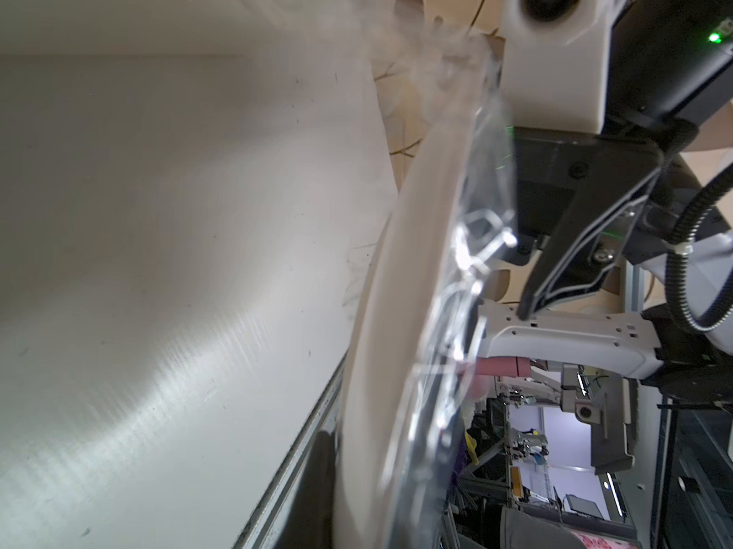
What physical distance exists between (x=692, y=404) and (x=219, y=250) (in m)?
0.529

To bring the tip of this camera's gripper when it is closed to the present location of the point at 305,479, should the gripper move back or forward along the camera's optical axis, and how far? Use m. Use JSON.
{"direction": "back", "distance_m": 0.022}

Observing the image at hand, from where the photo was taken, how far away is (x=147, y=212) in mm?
182

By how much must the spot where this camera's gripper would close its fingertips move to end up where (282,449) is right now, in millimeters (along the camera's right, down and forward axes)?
(-71, 100, 181)

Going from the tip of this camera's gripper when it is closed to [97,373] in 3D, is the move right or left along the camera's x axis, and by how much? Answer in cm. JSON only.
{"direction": "left", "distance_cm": 13.7}

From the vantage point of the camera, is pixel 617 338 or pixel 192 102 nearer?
pixel 192 102

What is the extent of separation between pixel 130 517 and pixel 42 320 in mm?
112

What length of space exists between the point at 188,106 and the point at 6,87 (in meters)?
0.098

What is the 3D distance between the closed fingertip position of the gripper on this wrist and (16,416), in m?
0.153

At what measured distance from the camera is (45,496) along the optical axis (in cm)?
13.3

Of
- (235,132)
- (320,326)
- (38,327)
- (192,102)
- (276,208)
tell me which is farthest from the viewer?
(320,326)

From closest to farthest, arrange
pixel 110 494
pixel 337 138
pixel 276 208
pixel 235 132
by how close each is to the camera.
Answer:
pixel 110 494
pixel 235 132
pixel 276 208
pixel 337 138

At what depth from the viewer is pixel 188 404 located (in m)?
0.198

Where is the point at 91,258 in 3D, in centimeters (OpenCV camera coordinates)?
(-14.8, -0.8, 15.5)

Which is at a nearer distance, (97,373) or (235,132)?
(97,373)

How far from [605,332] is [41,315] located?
51.3 cm

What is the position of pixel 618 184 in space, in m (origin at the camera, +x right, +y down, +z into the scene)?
(0.117, -0.040, 0.152)

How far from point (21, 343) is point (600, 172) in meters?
0.280

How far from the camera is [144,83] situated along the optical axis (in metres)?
0.187

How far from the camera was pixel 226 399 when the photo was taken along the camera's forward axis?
0.226 metres

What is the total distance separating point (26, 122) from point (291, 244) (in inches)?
7.90

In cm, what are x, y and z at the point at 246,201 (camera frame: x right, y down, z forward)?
(-10.5, -6.0, 26.1)

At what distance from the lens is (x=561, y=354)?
40.5 centimetres

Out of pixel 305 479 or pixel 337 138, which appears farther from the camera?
pixel 337 138

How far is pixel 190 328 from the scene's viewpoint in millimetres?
204

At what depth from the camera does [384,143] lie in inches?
23.88

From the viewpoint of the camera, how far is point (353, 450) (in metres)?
0.071
